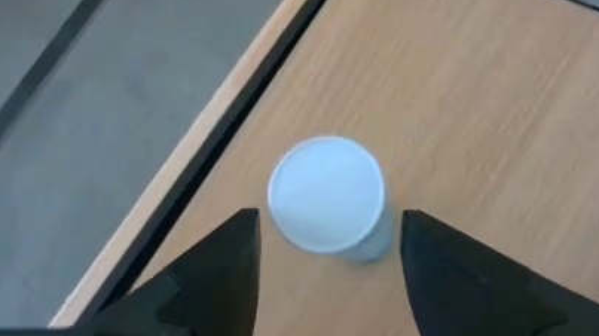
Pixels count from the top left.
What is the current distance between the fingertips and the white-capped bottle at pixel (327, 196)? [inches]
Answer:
About 0.4 in straight-line.
